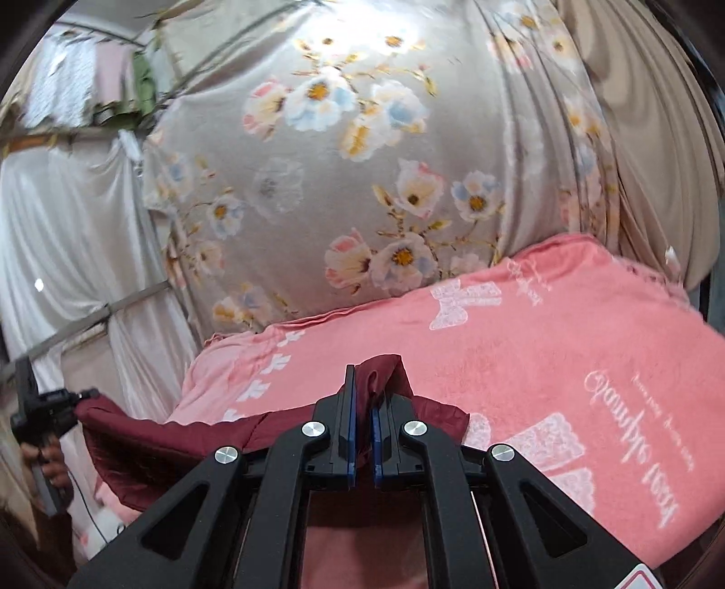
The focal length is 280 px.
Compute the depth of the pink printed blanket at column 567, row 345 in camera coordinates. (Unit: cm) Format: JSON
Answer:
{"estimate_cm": 41.6}
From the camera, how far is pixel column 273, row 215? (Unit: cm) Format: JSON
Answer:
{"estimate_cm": 83.6}
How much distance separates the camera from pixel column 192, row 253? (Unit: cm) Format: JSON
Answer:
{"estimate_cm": 95.1}
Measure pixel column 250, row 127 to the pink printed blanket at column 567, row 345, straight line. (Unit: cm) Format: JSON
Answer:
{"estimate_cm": 102.1}
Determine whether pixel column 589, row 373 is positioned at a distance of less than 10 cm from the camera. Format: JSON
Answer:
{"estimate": false}
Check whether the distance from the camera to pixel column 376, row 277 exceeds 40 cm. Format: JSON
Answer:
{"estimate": true}
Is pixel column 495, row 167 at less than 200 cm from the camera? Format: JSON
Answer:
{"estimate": true}
